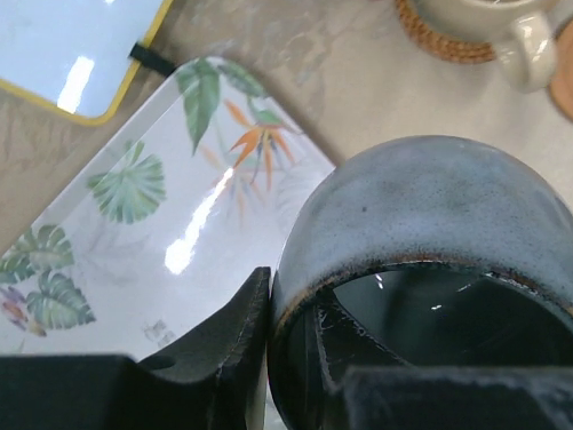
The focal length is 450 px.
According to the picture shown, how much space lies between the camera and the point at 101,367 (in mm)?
35

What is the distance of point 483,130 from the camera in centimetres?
32.5

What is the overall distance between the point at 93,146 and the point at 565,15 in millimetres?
388

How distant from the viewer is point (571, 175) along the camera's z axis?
1.038ft

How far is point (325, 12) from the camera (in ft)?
1.100

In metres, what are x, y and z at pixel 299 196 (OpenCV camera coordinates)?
(0.010, -0.015, 0.357)

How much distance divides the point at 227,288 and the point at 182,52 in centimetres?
19.8

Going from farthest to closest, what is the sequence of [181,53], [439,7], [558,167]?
[181,53]
[558,167]
[439,7]

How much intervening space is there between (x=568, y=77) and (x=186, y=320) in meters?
0.356

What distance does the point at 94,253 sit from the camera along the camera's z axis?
1.318ft

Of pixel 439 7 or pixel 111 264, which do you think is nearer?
pixel 439 7

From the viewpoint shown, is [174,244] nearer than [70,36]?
No

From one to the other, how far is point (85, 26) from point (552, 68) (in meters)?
0.314

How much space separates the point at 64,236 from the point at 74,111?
0.120 metres

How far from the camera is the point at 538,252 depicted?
0.091 meters

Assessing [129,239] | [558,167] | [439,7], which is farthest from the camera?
[129,239]

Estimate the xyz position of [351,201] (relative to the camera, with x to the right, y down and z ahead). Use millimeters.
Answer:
(16, -3, 111)

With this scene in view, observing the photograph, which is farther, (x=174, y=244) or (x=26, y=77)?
(x=174, y=244)

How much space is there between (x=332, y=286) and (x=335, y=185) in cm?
3.5

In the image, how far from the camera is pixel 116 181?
0.388m

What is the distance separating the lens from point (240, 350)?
8.1cm

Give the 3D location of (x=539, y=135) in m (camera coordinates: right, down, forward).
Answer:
(0.188, -0.059, 0.317)

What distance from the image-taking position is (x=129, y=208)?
1.274ft
